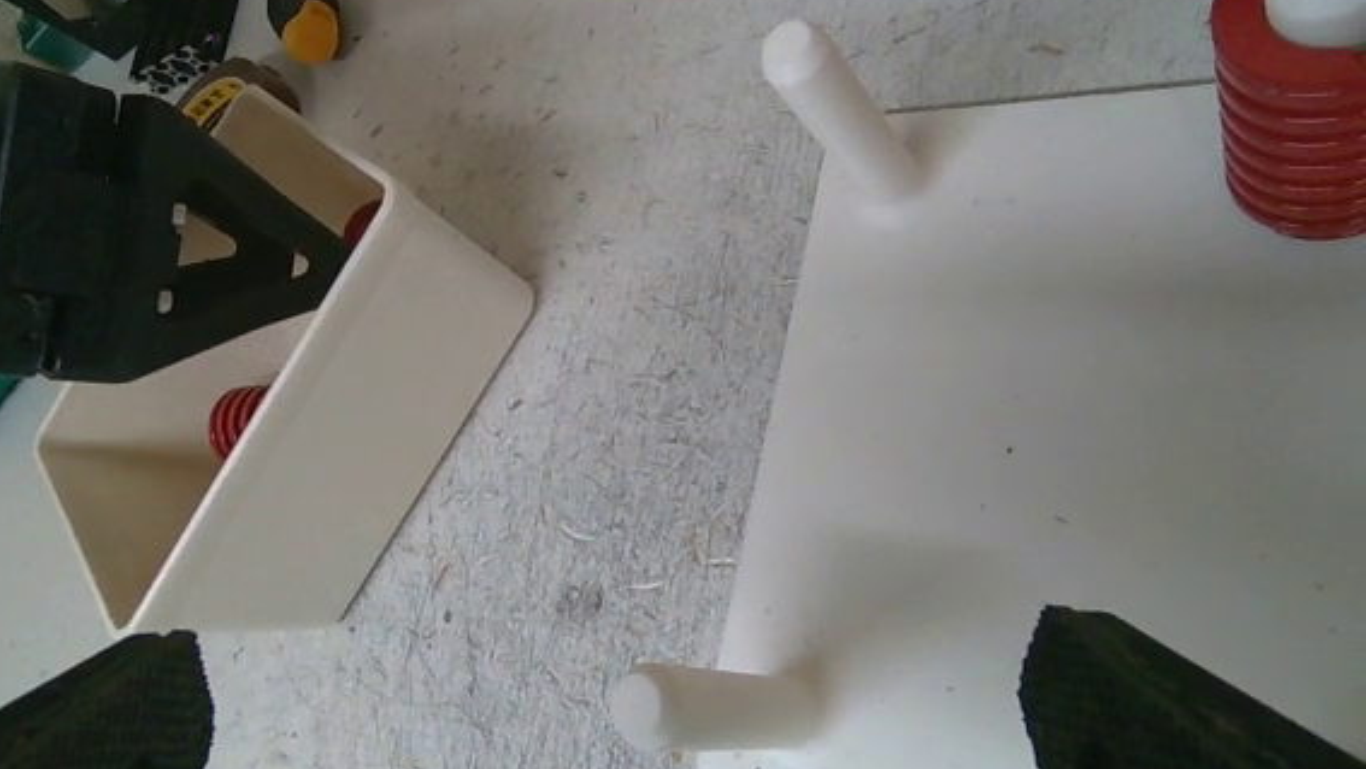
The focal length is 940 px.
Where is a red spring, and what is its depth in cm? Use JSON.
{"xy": [227, 408], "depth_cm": 32.4}
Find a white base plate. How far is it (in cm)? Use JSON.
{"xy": [1068, 384], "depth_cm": 19.5}
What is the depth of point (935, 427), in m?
0.204
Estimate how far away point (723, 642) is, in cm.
21.0
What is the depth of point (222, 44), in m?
0.490
